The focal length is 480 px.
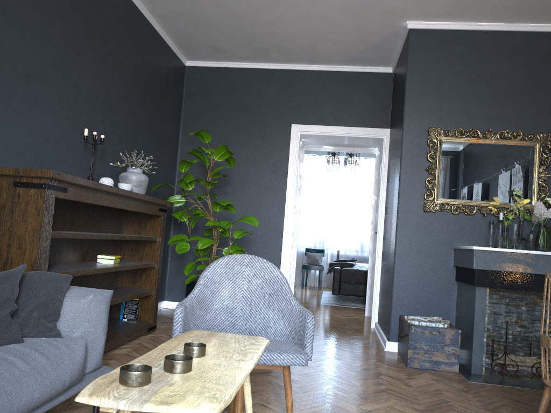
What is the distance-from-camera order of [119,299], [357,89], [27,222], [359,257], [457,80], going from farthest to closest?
[359,257] → [357,89] → [457,80] → [119,299] → [27,222]

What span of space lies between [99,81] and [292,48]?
224 centimetres

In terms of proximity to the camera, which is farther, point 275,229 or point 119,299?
point 275,229

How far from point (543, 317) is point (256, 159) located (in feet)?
13.0

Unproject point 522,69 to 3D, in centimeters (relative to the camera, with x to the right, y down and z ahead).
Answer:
(221, -129, 427)

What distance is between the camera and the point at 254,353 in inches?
57.4

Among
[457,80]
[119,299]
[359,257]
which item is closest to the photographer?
[119,299]

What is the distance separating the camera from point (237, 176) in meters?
5.69

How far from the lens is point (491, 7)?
4034 mm

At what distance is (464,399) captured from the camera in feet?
9.78

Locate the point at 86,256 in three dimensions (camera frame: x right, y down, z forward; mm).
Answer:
(-1475, 334, 3732)

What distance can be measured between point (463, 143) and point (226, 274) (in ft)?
9.25

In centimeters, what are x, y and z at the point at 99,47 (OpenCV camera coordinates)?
(-140, -133, 379)

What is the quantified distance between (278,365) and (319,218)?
25.8 feet

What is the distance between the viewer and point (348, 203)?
998 cm

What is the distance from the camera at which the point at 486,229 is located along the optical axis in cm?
422

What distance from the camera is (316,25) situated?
4.60 metres

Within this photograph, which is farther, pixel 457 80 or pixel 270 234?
pixel 270 234

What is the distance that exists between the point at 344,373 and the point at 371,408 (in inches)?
27.3

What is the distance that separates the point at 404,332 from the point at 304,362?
206 centimetres

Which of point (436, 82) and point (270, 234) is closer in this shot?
point (436, 82)

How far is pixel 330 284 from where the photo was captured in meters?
9.93

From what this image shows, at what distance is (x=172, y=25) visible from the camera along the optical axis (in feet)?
16.0
